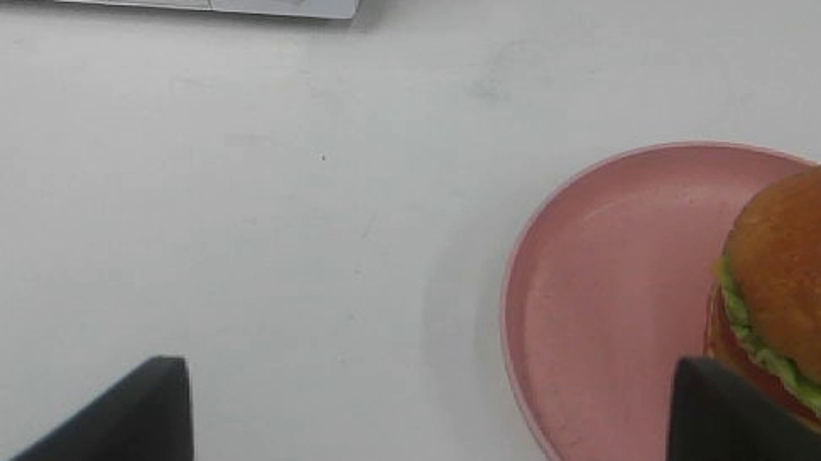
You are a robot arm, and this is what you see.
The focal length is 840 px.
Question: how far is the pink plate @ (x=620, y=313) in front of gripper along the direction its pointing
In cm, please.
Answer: 24.2 cm

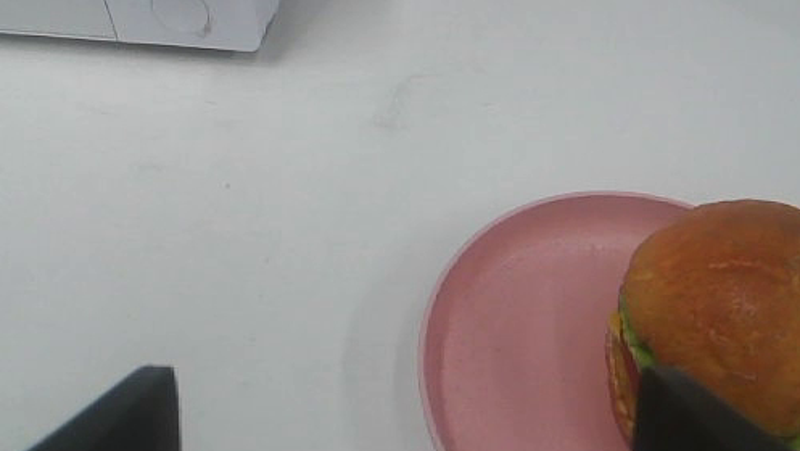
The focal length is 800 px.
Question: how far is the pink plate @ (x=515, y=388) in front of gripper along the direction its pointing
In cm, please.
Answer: 22.2 cm

